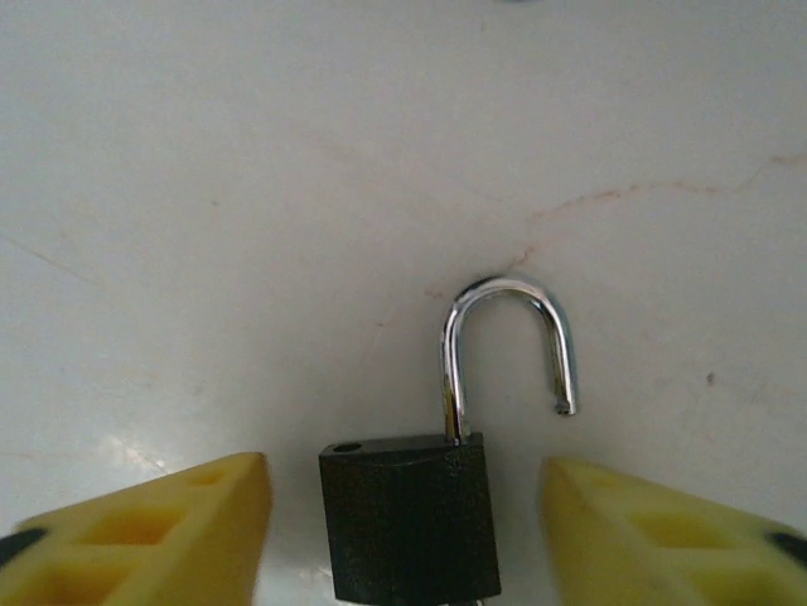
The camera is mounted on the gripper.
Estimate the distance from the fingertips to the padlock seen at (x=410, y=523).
approx. 1 centimeter
